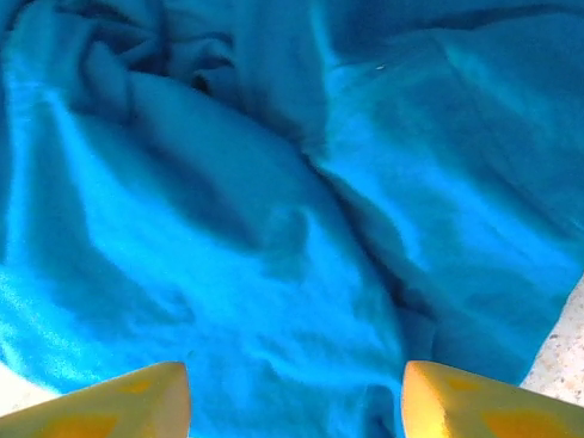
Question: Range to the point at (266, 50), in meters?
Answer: 0.236 meters

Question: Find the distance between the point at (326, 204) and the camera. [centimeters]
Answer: 21.9 centimeters

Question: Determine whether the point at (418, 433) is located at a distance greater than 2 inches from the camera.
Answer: yes

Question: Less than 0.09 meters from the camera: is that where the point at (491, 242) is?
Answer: no

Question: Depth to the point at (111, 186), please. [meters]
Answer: 0.219 meters

